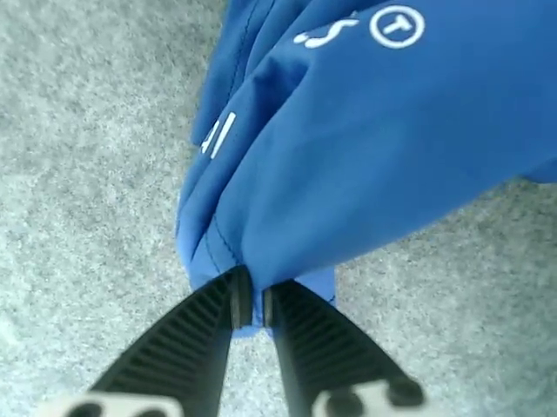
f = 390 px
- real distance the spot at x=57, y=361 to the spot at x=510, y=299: 23.6 cm
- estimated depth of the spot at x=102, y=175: 17.6 cm
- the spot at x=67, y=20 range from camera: 15.5 cm
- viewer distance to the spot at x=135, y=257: 18.9 cm
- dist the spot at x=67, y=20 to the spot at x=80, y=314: 13.8 cm
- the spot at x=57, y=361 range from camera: 21.4 cm
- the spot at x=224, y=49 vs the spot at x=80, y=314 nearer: the spot at x=224, y=49
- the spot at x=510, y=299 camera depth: 18.9 cm
